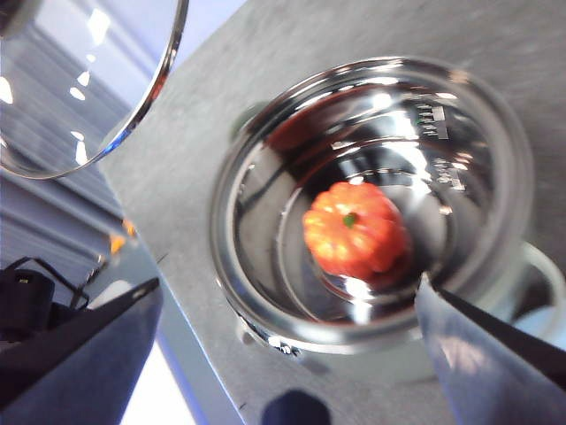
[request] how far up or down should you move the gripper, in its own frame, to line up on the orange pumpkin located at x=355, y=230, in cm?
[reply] 5.0 cm down
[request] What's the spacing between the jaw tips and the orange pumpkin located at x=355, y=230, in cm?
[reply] 17.5 cm
